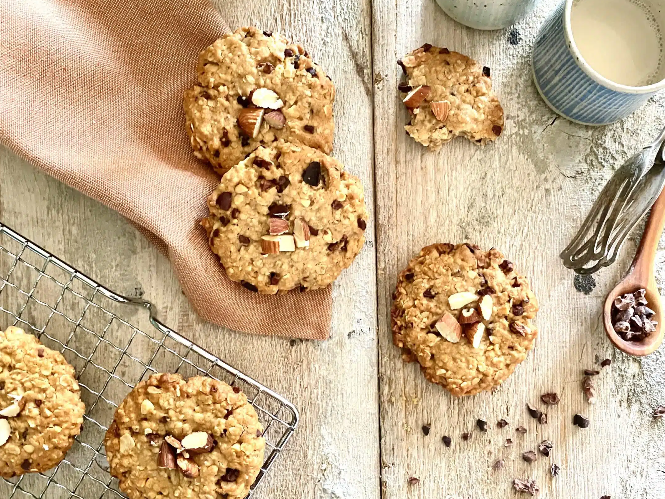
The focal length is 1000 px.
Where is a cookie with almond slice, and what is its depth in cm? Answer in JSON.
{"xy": [184, 447], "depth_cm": 46.5}
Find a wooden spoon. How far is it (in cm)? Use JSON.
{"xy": [660, 214], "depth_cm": 50.7}
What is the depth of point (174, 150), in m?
0.491
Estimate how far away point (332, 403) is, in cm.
50.5
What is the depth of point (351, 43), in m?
0.511
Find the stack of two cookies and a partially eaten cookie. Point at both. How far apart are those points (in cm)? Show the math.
Stack of two cookies: at (272, 163), depth ~ 47.3 cm
Partially eaten cookie: at (448, 97), depth ~ 49.9 cm
Gap in the image plane ~ 9.2 cm
Depth gap = 49.9 - 47.3 = 2.6 cm
Distance = sqrt(gap in the image plane**2 + depth gap**2) = sqrt(9.2**2 + 2.6**2) = 9.6 cm
